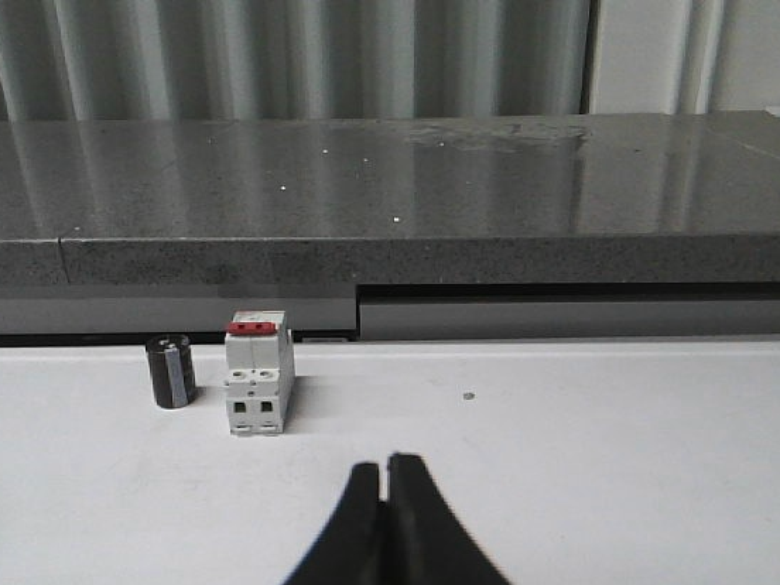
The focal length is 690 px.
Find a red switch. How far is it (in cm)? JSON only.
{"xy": [257, 373], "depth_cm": 44.5}
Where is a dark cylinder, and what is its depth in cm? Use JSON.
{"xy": [171, 370], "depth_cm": 47.6}
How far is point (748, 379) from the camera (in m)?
0.514
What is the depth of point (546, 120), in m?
1.009
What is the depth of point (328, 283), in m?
0.558
